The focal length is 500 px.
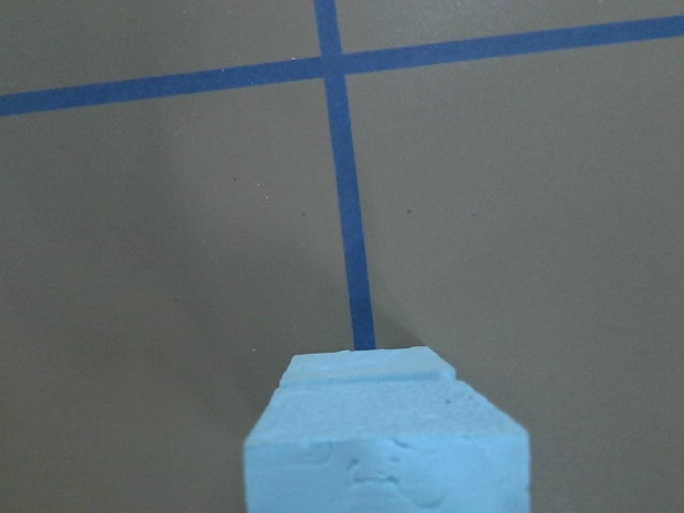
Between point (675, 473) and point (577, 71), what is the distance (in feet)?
0.63

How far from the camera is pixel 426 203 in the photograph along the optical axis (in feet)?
0.76

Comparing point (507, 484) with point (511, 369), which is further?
point (511, 369)

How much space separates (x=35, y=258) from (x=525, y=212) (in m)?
0.23

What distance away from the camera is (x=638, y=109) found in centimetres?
23.1

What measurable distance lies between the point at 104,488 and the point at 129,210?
12.8 cm

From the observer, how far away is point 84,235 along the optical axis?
0.752 feet

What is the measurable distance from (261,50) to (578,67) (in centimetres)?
14.9

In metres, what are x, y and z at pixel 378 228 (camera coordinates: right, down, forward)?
(0.017, -0.014, 0.230)

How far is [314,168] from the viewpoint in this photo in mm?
231

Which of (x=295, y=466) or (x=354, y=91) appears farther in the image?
(x=354, y=91)

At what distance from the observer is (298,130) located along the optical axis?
0.23 meters

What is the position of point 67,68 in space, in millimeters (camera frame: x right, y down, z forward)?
(-128, -89, 232)

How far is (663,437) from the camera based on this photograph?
0.23 metres

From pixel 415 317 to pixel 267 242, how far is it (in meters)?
0.08

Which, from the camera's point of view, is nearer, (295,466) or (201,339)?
(295,466)

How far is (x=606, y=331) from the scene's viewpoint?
0.23 m

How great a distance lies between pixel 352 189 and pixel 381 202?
1.5cm

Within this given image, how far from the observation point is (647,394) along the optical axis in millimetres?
227

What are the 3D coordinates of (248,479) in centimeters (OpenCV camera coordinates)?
(-1.9, 4.4, 10.0)

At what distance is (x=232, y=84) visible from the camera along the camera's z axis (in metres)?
0.23
